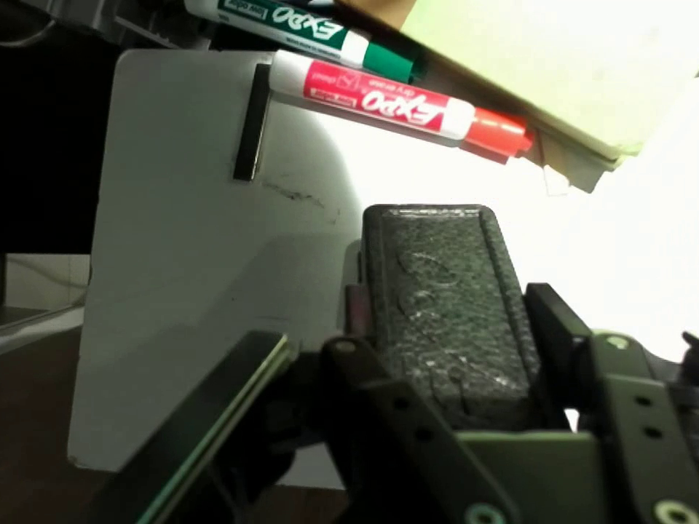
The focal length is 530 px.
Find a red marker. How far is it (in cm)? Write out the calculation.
Location: (370, 95)
Opposite edges: (271, 68), (532, 141)
Span in the image = √((532 - 271)² + (141 - 68)²) = 271 px
Actual span ≈ 12.0 cm
Distance = focal length × actual span / span in the image = 530 × 12.0 / 271 = 23.5 cm
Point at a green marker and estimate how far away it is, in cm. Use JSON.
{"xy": [289, 28], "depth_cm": 24.1}
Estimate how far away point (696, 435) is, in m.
0.12
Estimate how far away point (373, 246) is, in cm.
17.4
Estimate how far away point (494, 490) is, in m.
0.07
